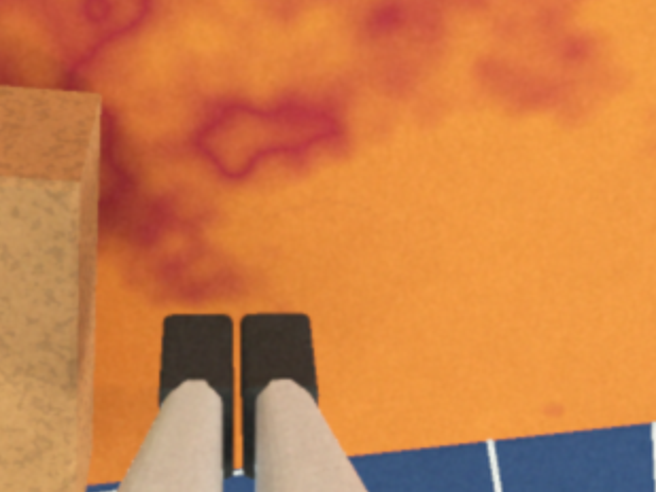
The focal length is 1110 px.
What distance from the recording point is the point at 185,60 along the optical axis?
13.8cm

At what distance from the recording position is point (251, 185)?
0.15 metres

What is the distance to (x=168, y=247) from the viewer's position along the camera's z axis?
154mm

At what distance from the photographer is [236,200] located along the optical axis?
0.15 metres

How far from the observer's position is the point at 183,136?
14.4cm

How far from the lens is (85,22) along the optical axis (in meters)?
0.13
